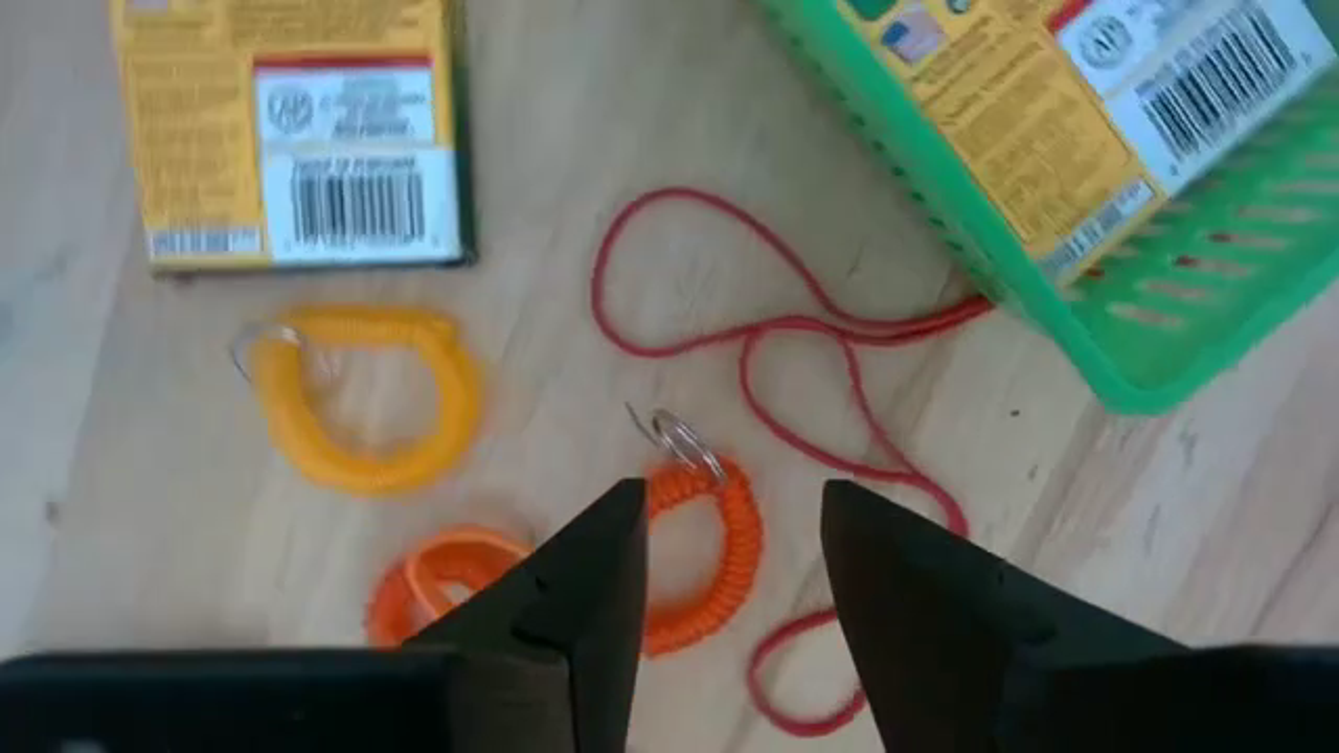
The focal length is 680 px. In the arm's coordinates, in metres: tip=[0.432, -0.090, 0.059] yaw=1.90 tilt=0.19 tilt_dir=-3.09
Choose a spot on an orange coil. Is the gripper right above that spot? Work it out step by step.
Orange coil: pixel (467, 557)
Going straight down, the gripper lands at: (704, 420)
Gap right in the picture ~ -0.061 m
Gap up in the picture ~ -0.035 m
Picture right, in the arm's axes = (cos(yaw), sin(yaw)) = (cos(1.90), sin(1.90)) = (-0.323, 0.946)
Picture up, in the arm's axes = (-sin(yaw), cos(yaw)) = (-0.946, -0.323)
Move = gap right * picture right + gap up * picture up = -0.061 * (-0.323, 0.946) + (-0.035) * (-0.946, -0.323) = (0.053, -0.046) m
New position = tip + move = (0.432, -0.090) + (0.053, -0.046) = (0.485, -0.136) m
Distance to move = sqrt(0.053**2 + (-0.046)**2) = 0.070 m
Lined up (within 0.02 m)? 0.070 >= 0.02, so no
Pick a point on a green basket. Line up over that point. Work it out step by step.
Green basket: pixel (1229, 260)
Going straight down, the gripper lands at: (704, 420)
Gap right in the picture ~ 0.089 m
Gap up in the picture ~ 0.039 m
Picture right, in the arm's axes = (cos(yaw), sin(yaw)) = (cos(1.90), sin(1.90)) = (-0.323, 0.946)
Picture up, in the arm's axes = (-sin(yaw), cos(yaw)) = (-0.946, -0.323)
Move = gap right * picture right + gap up * picture up = 0.089 * (-0.323, 0.946) + 0.039 * (-0.946, -0.323) = (-0.066, 0.072) m
New position = tip + move = (0.432, -0.090) + (-0.066, 0.072) = (0.366, -0.018) m
Distance to move = sqrt((-0.066)**2 + 0.072**2) = 0.098 m
Lined up to begin with (within 0.02 m)? 0.098 >= 0.02, so no
